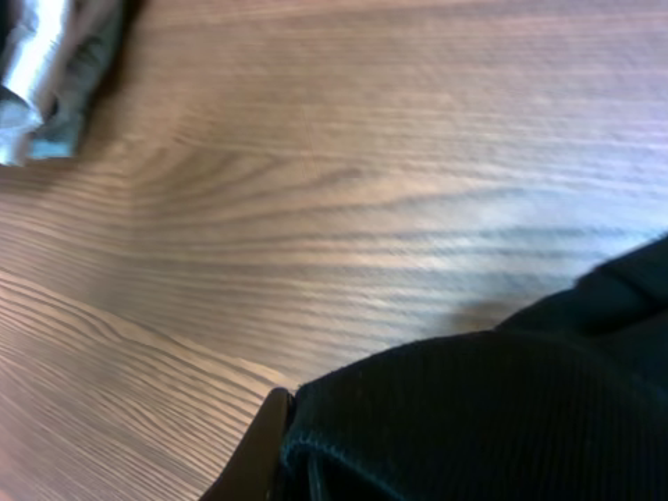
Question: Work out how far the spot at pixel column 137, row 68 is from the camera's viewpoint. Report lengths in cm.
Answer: 32.5 cm.

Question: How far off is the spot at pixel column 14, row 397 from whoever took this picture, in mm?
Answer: 338 mm.

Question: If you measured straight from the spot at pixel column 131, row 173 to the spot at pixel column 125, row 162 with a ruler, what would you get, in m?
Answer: 0.011 m.

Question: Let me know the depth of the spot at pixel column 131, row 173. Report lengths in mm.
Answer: 314 mm.

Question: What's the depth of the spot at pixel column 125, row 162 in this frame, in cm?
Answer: 31.8 cm.

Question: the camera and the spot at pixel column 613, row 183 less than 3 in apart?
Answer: No.

